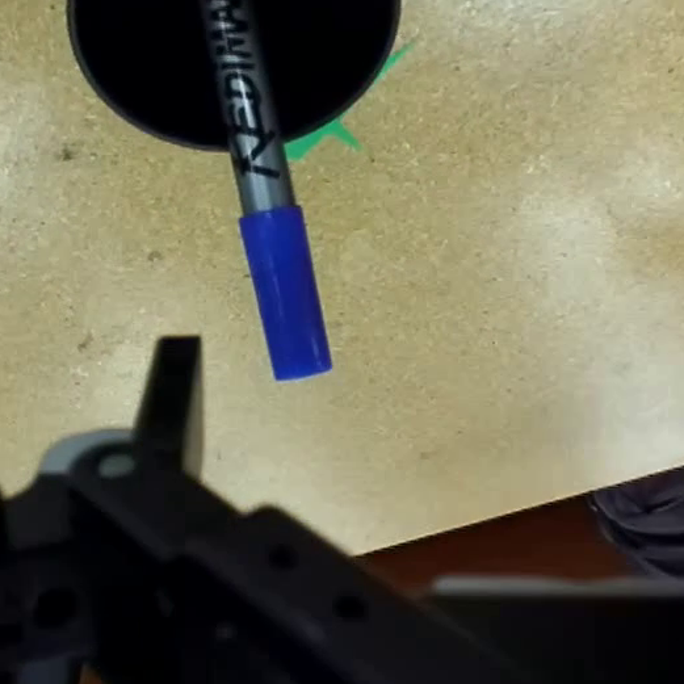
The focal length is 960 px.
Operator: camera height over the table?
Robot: 11.9 inches.
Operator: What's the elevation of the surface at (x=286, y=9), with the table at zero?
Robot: 2.3 inches.
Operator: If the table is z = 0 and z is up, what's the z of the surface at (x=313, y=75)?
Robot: 3.5 inches.
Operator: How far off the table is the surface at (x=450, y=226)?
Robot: 0.0 inches.
